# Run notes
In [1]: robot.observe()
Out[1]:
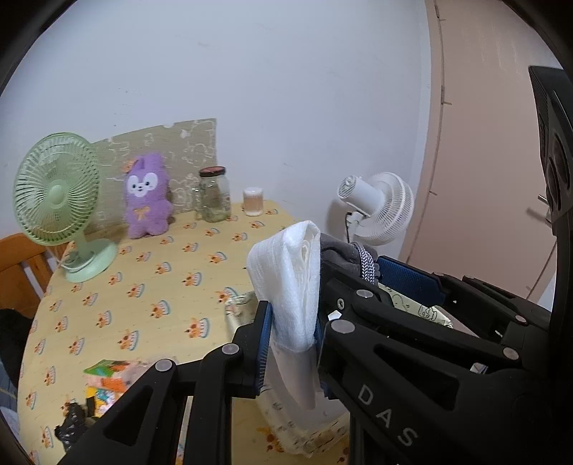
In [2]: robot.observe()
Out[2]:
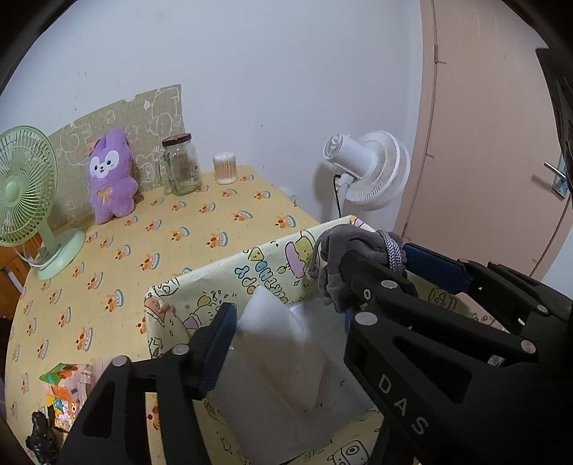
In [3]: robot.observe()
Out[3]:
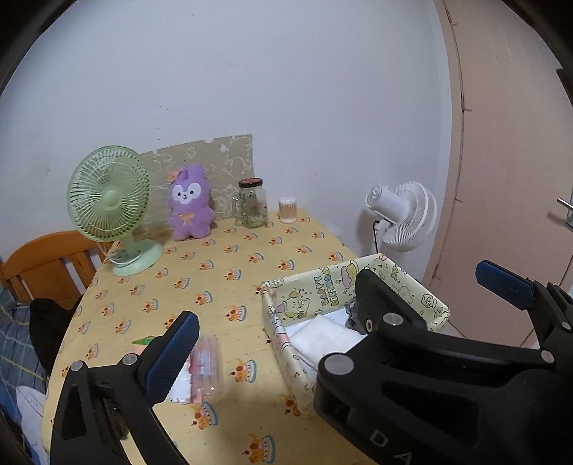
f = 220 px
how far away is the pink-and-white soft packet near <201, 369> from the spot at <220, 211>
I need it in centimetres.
roughly 58.0 cm
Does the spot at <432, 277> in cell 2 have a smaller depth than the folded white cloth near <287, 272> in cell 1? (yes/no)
no
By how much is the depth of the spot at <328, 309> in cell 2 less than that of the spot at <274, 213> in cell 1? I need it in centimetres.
40.4 cm
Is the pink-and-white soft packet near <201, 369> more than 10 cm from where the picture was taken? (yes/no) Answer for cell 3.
yes
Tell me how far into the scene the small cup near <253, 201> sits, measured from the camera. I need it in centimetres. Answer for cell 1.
roughly 59.4 cm
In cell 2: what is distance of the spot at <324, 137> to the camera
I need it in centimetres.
roughly 71.9 cm
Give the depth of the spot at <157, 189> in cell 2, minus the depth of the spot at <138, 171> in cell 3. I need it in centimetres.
13.0 cm
